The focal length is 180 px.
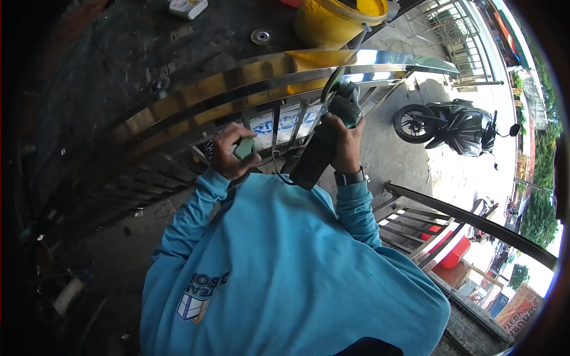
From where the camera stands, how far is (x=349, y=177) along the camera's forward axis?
0.363 meters

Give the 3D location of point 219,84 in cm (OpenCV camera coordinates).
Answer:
(-101.2, -139.4, 229.4)

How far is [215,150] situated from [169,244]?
0.218 meters

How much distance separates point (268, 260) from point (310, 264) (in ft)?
0.190

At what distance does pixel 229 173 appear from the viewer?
349mm

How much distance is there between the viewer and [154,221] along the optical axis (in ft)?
4.221

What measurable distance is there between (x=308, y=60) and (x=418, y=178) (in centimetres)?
205.6

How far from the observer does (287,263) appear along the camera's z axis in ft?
0.754

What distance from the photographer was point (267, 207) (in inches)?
14.94

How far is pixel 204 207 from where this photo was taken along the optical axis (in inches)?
13.74

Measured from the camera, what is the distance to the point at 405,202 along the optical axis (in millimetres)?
1795

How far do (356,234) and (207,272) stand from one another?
0.312m

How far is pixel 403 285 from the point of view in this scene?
18.2 centimetres

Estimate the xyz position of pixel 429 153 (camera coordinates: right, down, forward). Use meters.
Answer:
(1.853, -0.344, 1.855)

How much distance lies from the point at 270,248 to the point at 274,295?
0.085 metres

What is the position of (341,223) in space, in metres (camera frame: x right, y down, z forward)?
(0.122, 0.102, 0.405)

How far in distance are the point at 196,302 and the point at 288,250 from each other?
15.6 cm

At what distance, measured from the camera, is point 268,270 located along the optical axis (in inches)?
8.47
